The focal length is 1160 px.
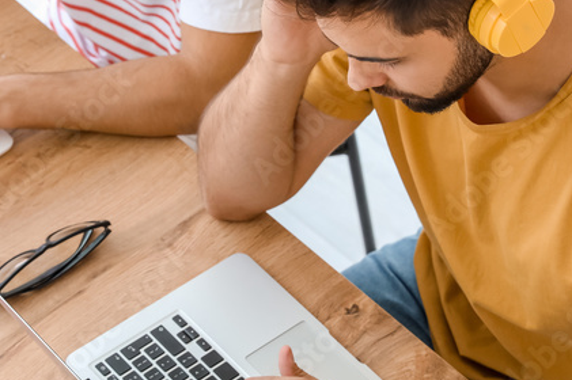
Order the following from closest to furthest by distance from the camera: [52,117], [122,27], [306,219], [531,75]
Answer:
[531,75]
[52,117]
[122,27]
[306,219]

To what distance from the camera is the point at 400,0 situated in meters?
1.09

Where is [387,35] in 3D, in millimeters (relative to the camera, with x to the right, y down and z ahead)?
(97, -148, 1124)

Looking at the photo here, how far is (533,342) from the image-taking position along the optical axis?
1.44m

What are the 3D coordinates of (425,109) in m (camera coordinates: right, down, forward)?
(0.14, -0.08, 1.22)

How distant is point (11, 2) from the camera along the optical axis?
1.60 metres

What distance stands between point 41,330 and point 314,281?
31 centimetres

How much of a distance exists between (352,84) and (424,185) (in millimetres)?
223

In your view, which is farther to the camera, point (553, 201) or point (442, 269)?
point (442, 269)

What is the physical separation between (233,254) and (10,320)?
27 centimetres

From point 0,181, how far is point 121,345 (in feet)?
0.98

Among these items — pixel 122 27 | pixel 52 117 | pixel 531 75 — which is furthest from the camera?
pixel 122 27

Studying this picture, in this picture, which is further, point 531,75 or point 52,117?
point 52,117

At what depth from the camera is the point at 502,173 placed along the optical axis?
1299 millimetres

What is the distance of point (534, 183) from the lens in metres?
1.27

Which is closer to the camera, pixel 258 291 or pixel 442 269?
pixel 258 291

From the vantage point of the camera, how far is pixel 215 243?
1367mm

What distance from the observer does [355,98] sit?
142 centimetres

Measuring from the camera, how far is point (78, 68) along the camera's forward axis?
1.51m

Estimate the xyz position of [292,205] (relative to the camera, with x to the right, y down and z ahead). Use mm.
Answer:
(13, 32, 2448)

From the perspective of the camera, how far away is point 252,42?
1527 millimetres

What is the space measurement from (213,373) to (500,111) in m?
0.42

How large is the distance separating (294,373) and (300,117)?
364 mm
